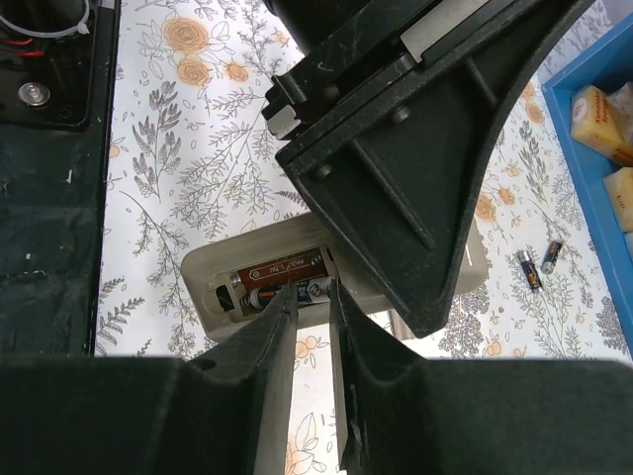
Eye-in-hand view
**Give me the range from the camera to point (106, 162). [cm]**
29.2 centimeters.

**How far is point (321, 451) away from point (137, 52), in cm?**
35.2 centimeters.

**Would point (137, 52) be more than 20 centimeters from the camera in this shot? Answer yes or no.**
Yes.

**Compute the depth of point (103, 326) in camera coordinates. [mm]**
256 millimeters.

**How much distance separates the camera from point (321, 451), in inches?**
10.8 inches.

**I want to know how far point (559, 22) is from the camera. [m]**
0.098 meters.

